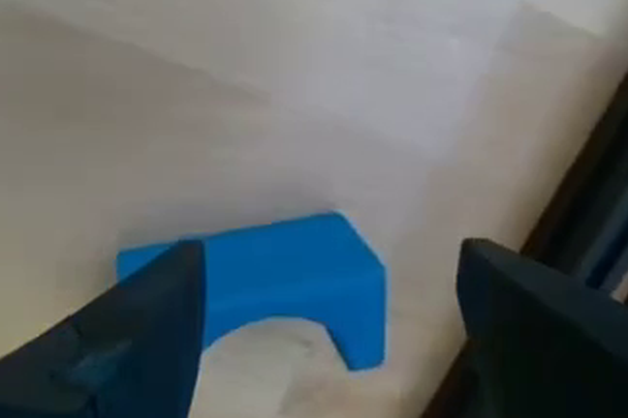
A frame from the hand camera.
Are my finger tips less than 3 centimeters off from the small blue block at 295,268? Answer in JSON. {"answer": false}
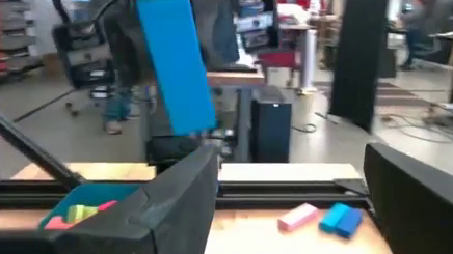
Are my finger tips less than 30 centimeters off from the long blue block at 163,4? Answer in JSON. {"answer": true}
